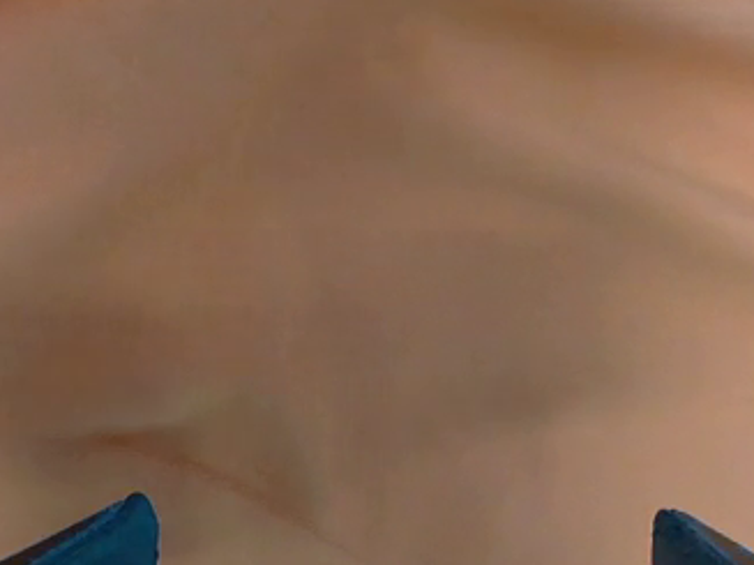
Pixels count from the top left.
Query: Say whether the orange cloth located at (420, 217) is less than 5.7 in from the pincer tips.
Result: Yep
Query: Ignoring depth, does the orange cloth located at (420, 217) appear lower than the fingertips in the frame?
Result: Nope
